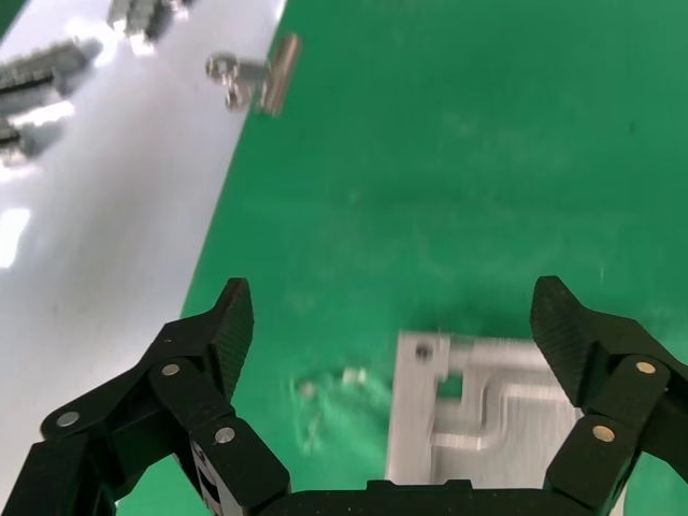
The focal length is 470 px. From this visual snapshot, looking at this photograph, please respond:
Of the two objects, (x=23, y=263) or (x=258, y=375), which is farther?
(x=23, y=263)

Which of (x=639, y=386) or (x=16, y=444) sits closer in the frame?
(x=639, y=386)

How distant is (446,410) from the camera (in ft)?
0.716

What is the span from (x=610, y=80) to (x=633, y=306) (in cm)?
15.0

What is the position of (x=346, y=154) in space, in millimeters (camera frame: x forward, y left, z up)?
(300, -2, 66)

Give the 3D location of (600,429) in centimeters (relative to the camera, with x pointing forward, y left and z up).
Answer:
(8.5, -4.8, -3.2)

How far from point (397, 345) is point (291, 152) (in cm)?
14.8

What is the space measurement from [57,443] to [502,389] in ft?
0.602

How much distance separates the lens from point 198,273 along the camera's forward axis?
0.927 ft

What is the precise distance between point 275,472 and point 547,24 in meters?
0.341

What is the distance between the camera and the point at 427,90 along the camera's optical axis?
12.20 inches

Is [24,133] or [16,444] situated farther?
[24,133]

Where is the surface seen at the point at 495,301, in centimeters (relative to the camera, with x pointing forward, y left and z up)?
(23.9, -7.8, -2.3)

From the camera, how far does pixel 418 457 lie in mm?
210

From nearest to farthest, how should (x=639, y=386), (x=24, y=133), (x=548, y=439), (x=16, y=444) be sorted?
(x=639, y=386) < (x=548, y=439) < (x=16, y=444) < (x=24, y=133)

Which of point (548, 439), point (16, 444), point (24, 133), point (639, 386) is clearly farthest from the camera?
point (24, 133)

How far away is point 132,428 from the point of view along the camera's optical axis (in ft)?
0.330

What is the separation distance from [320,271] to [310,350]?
0.151 ft

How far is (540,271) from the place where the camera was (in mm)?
242

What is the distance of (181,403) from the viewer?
0.324ft

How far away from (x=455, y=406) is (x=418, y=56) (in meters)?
0.236

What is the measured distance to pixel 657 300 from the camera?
0.224 metres

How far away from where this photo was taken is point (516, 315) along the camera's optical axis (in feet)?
0.768
